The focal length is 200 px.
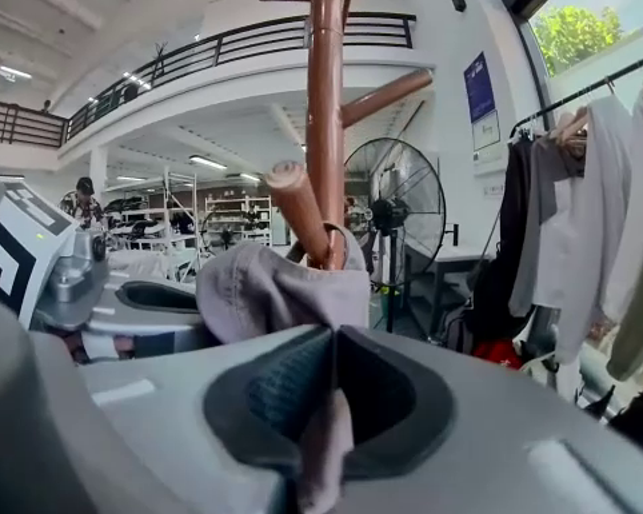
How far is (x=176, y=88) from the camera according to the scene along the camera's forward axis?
5.523 ft

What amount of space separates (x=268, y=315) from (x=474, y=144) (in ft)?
5.46

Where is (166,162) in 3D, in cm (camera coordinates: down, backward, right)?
(-218.1, -396.3, -388.1)

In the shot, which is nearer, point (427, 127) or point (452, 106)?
point (452, 106)

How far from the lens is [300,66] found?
4.913ft

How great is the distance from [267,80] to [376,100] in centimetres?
232.2

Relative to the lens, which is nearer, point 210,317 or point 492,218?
point 210,317

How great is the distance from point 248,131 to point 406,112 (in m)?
2.60

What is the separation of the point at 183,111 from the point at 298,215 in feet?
9.64

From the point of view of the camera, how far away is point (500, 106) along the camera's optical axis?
0.71 m

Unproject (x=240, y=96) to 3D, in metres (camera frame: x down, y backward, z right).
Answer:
(-1.667, -1.675, -0.900)

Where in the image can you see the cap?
(267, 285)

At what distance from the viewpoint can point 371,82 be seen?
1519 millimetres

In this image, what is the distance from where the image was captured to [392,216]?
3.138 feet

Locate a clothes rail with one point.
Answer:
[640, 63]

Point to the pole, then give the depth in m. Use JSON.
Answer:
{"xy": [324, 86], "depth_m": 0.122}

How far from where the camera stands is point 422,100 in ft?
5.69

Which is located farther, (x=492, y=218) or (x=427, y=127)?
(x=427, y=127)

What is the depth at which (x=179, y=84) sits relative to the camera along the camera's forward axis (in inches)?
65.75

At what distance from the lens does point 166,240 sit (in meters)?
2.34
